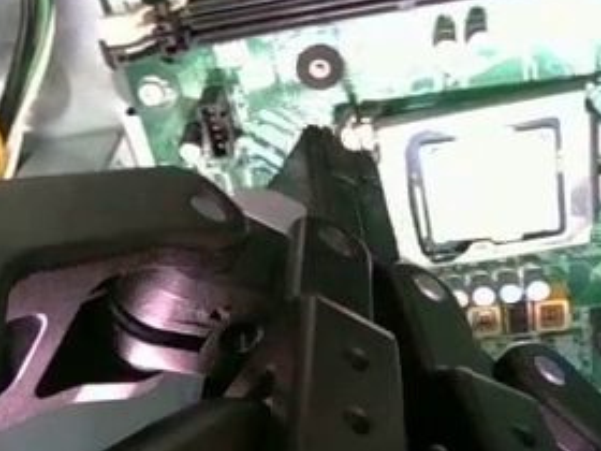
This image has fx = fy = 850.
Prompt: Range to pixel <597, 248>?
1: 4.9 inches
2: 9.3 inches
3: 2.6 inches
4: 1.3 inches
Response: 2

Prompt: Range to pixel <576, 46>?
1: 8.0 inches
2: 4.8 inches
3: 2.9 inches
Response: 1

Prompt: Range to pixel <159, 233>?
1: 4.1 inches
2: 2.0 inches
Response: 1

Prompt: Range to pixel <520, 329>?
1: 16.4 inches
2: 9.9 inches
Response: 2

